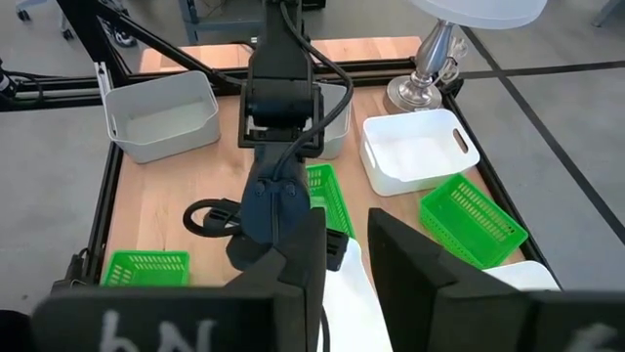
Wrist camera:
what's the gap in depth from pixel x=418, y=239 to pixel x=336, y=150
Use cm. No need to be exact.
By about 56 centimeters.

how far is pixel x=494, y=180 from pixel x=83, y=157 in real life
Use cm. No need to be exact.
That's roughly 182 centimeters.

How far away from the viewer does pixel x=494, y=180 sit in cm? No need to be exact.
It's 63 centimeters away.

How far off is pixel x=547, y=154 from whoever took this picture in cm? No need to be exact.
About 179 centimeters from the camera.

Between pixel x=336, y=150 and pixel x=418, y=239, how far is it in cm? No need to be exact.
That's roughly 56 centimeters.

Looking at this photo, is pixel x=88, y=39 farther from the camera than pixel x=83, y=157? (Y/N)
N

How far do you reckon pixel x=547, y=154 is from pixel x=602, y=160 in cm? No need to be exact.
About 31 centimeters.

